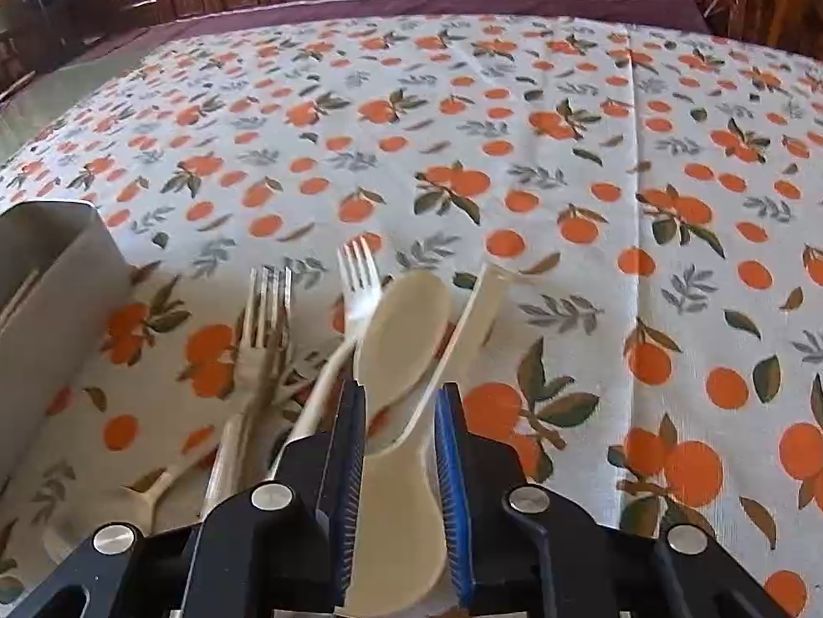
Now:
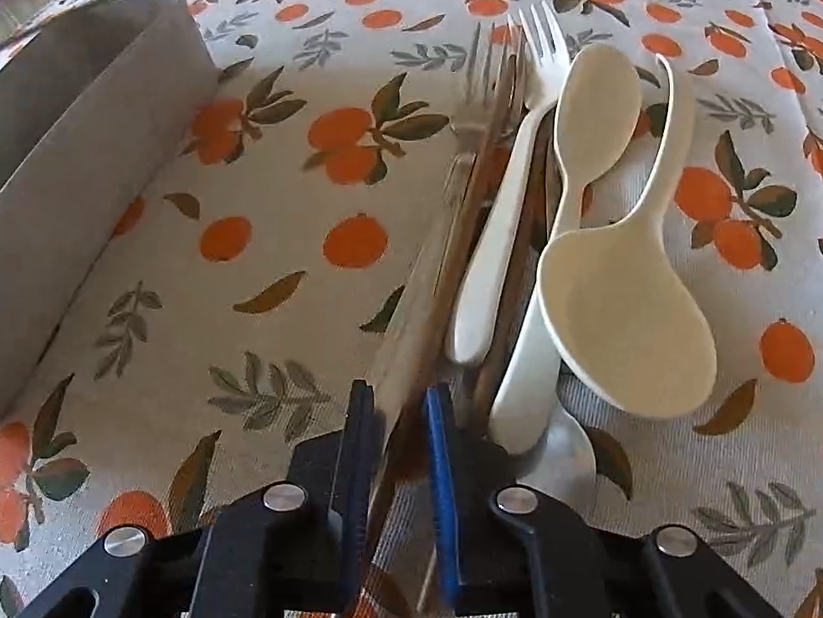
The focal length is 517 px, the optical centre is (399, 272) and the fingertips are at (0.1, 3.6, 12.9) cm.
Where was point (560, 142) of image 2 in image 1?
[361, 371]
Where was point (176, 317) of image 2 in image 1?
[84, 488]
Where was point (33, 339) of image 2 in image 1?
out of view
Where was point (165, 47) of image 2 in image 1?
[79, 267]
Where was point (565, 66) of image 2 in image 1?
[382, 294]
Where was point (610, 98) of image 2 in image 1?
[413, 324]
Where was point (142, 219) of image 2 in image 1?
[68, 405]
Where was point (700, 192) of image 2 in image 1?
[492, 407]
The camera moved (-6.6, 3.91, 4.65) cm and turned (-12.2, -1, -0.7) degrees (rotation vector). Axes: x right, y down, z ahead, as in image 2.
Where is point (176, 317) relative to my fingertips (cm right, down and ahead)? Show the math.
In image 1: (84, 488)
Lens distortion: too large to triangulate
Estimated depth ≈ 15.9 cm
Right of the camera ≈ -7.4 cm
Down from the camera ≈ 1.5 cm
From the fingertips = (right, down, depth) - fingertips = (-7.4, 1.5, 15.9) - (0.1, 3.6, 12.9) = (-7.5, -2.1, 3.0) cm
If I closed now, would that point be between the fingertips? no
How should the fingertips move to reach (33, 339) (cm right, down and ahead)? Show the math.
In image 1: out of view, so can't triangulate
Estimated depth ≈ 15.2 cm
Right of the camera ≈ -13.3 cm
Down from the camera ≈ 2.4 cm
From the fingertips = (right, down, depth) - fingertips = (-13.3, 2.4, 15.2) - (0.1, 3.6, 12.9) = (-13.4, -1.2, 2.3) cm
If I closed now, would that point be between the fingertips? no
